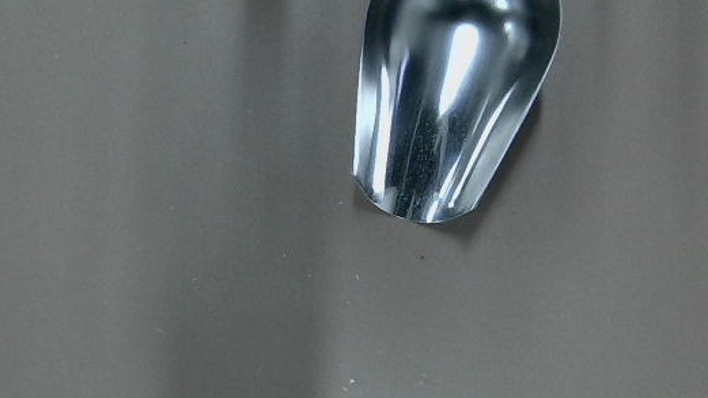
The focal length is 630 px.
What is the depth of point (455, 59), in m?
0.325
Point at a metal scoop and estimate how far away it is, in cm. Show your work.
Position in the image: (461, 34)
Opposite edges: (360, 78), (536, 92)
Apparent span = √((536 − 360)² + (92 − 78)²) = 177 px
Physical span ≈ 9.1 cm
Distance = focal length × physical span / apparent span = 630 × 9.1 / 177 = 32.4 cm
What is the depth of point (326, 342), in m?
0.358
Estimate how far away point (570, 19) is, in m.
0.347
